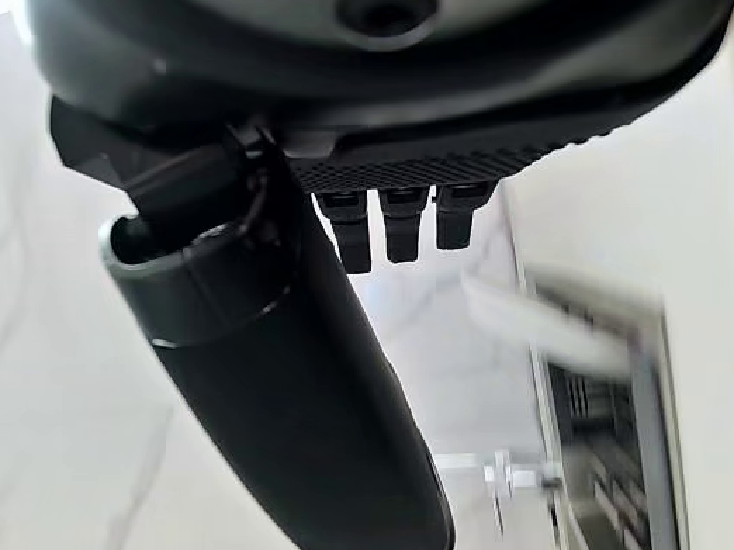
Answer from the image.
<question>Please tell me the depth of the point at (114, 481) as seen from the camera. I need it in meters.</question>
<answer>0.751 m</answer>
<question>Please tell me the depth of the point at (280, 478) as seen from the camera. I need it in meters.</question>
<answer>0.071 m</answer>
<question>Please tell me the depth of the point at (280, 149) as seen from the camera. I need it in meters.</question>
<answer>0.061 m</answer>
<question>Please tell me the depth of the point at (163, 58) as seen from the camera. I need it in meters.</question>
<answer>0.046 m</answer>
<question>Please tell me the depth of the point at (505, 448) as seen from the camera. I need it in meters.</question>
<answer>0.693 m</answer>
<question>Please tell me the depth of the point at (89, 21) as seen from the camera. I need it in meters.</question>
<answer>0.044 m</answer>
